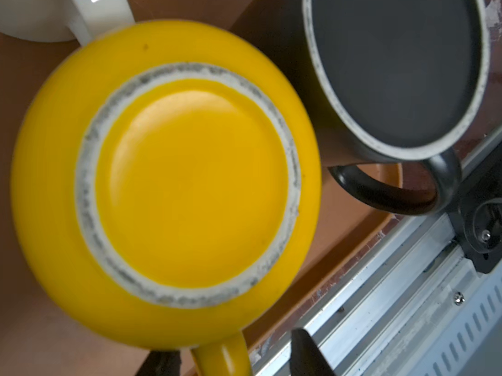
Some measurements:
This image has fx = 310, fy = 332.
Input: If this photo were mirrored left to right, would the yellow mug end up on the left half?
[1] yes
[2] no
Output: [2]
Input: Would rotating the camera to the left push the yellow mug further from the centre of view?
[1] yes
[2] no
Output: [2]
